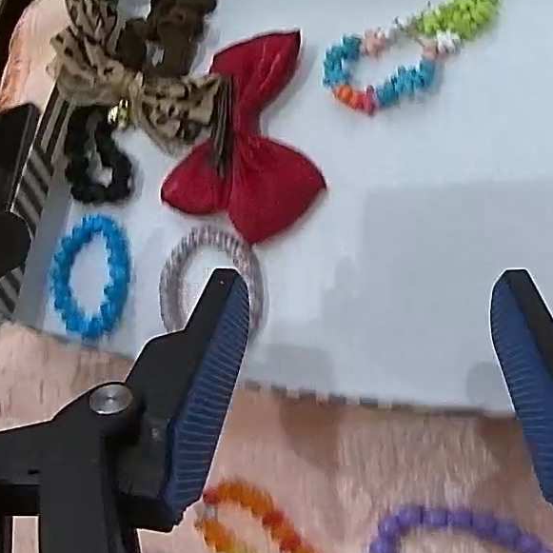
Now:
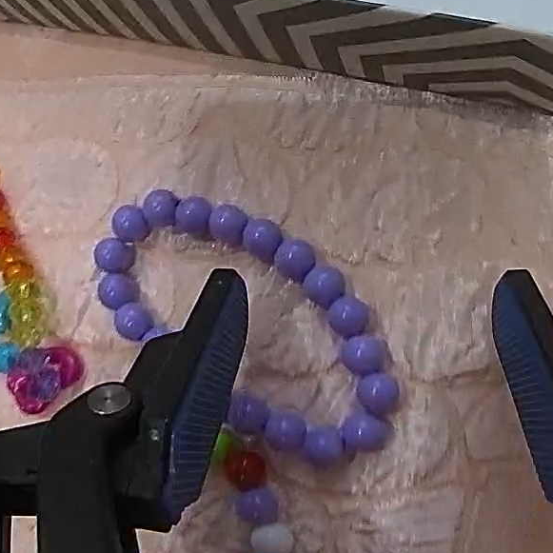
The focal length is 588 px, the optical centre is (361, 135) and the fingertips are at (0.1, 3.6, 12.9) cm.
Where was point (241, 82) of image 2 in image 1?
[447, 429]
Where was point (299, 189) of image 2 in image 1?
[505, 490]
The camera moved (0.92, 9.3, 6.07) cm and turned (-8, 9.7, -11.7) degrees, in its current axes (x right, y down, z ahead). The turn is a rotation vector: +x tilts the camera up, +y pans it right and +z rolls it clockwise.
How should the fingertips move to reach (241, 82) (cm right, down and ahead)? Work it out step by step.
In image 1: (447, 429)
Lens distortion: too large to triangulate
Estimated depth ≈ 15.1 cm
Right of the camera = (x - centre x) × depth / focal length = (241 - 361) × 15.1 / 588 = -3.1 cm
Down from the camera = (y - centre y) × depth / focal length = (82 - 135) × 15.1 / 588 = -1.4 cm
From the fingertips = (right, down, depth) - fingertips = (-3.1, -1.4, 15.1) - (0.1, 3.6, 12.9) = (-3.2, -5.0, 2.2) cm
Between the fingers? no
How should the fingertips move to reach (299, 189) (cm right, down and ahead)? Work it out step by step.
In image 1: (505, 490)
Lens distortion: too large to triangulate
Estimated depth ≈ 13.9 cm
Right of the camera = (x - centre x) × depth / focal length = (299 - 361) × 13.9 / 588 = -1.5 cm
Down from the camera = (y - centre y) × depth / focal length = (189 - 135) × 13.9 / 588 = 1.3 cm
From the fingertips = (right, down, depth) - fingertips = (-1.5, 1.3, 13.9) - (0.1, 3.6, 12.9) = (-1.6, -2.3, 1.0) cm
Between the fingers? no
